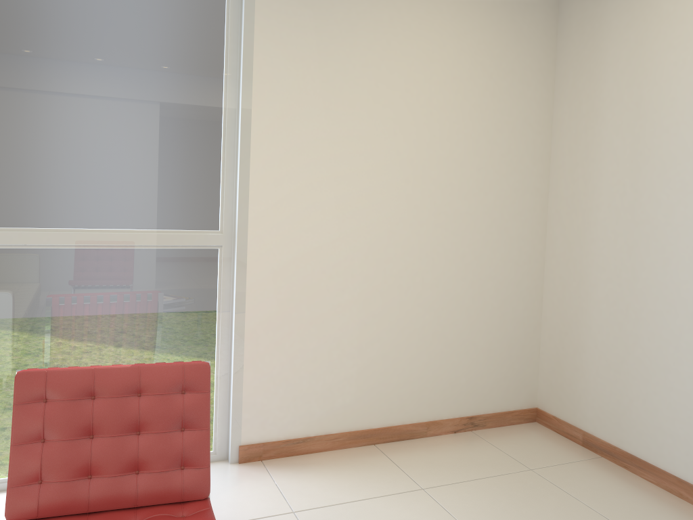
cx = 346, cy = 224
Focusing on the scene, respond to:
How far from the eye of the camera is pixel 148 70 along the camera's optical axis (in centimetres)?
306

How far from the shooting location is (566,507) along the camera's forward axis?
2958 millimetres

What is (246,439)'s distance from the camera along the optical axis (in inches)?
130

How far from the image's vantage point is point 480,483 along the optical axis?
317 centimetres

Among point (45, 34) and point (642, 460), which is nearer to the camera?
point (45, 34)

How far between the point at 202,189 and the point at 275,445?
58.6 inches

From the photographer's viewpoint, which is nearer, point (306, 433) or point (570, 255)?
point (306, 433)

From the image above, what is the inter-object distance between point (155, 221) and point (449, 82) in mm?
1926

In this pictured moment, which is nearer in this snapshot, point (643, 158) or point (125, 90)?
point (125, 90)

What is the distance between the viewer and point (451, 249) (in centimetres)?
376

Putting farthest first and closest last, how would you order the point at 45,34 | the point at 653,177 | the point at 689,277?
the point at 653,177 > the point at 689,277 > the point at 45,34

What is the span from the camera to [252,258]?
129 inches

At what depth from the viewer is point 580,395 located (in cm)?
375

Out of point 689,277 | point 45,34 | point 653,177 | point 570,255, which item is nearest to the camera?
point 45,34

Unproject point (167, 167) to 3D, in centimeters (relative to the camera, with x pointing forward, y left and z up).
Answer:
(312, 93, 30)

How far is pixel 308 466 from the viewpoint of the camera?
330 cm

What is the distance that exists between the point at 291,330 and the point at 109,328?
957 millimetres

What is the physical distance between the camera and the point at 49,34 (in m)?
2.88

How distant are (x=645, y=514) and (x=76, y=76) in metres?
3.50

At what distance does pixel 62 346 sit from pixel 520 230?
281 cm

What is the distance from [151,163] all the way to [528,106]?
7.90 ft

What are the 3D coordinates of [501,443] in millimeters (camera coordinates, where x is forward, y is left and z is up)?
(3716, -959, -1355)

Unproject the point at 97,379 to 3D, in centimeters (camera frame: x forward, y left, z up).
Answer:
(223, 92, -58)
